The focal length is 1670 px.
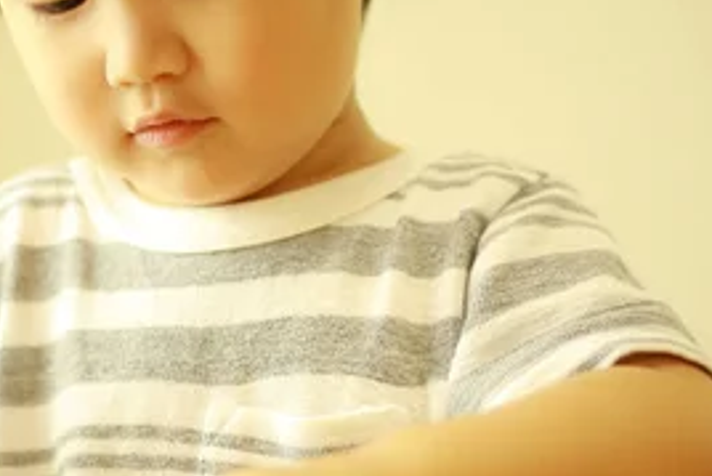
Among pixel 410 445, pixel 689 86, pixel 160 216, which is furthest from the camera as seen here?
pixel 689 86

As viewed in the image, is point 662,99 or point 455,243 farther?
point 662,99

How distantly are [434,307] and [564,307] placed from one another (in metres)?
0.09

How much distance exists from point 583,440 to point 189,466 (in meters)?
0.26

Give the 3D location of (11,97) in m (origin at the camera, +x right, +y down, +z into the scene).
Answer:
(-0.26, -0.11, 1.28)

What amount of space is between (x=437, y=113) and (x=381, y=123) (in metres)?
0.04

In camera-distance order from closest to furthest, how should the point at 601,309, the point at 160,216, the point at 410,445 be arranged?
the point at 410,445, the point at 601,309, the point at 160,216

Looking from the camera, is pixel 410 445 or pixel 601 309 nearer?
pixel 410 445

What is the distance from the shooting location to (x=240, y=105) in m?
0.75

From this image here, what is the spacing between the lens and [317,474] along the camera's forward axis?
52cm

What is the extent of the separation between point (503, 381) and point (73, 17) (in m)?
0.24

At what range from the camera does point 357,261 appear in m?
0.81

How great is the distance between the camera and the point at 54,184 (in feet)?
2.94

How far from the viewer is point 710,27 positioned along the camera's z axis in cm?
131

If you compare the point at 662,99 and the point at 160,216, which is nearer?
the point at 160,216

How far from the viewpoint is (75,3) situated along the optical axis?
73 centimetres

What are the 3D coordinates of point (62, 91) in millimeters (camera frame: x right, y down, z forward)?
(-131, -66, 747)

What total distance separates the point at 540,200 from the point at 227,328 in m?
0.16

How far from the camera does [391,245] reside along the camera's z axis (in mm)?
808

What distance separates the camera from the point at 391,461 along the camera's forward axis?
1.78 ft

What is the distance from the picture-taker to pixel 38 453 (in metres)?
0.82

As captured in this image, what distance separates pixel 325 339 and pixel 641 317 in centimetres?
18

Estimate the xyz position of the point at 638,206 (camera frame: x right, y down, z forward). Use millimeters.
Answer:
(217, -24, 1316)
